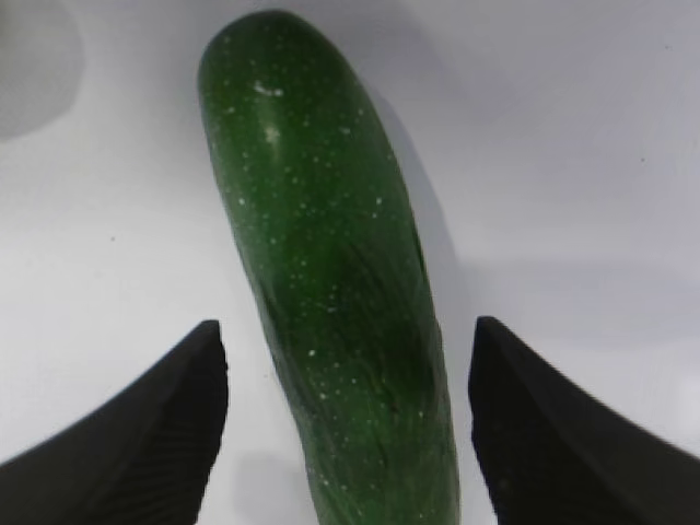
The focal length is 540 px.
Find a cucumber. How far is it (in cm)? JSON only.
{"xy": [329, 284], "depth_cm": 11.1}
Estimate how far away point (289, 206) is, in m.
0.108
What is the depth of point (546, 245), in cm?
16.6
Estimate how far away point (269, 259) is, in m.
0.111
